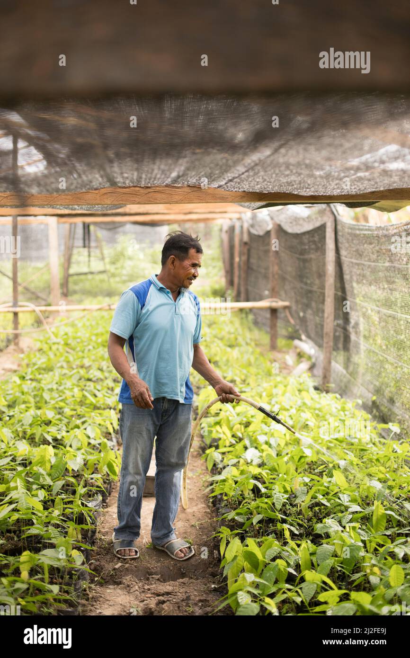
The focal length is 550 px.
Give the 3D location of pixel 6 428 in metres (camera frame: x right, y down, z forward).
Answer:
(-1.44, 0.73, 3.97)

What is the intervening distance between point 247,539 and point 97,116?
6.37 ft

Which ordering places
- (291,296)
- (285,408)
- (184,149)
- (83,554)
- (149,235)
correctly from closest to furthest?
(184,149)
(83,554)
(285,408)
(291,296)
(149,235)

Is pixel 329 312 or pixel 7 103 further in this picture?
pixel 329 312

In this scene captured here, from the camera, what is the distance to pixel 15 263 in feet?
27.8

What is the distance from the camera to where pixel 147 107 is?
2107 millimetres

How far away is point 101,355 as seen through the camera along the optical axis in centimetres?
686

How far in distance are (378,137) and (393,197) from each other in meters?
0.72

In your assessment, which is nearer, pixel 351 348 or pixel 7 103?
pixel 7 103

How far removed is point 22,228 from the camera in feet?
54.7

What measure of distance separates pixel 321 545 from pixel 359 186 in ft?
5.82

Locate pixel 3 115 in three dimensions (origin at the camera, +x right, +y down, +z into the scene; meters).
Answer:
(-0.79, -0.84, 2.14)

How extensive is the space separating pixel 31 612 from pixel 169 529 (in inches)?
44.8

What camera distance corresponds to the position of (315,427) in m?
4.17

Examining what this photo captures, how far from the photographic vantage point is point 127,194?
2928 millimetres

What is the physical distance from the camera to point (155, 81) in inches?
75.3

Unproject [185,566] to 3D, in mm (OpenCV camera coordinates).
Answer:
(-110, 1361, 3127)

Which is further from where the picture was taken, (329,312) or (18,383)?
(329,312)

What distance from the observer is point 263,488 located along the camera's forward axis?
10.4 feet

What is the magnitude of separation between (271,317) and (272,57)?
6.77 metres

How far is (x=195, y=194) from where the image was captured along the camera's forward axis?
2.95 m

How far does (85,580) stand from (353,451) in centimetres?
203

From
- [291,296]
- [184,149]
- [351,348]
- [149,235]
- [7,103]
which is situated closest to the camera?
[7,103]
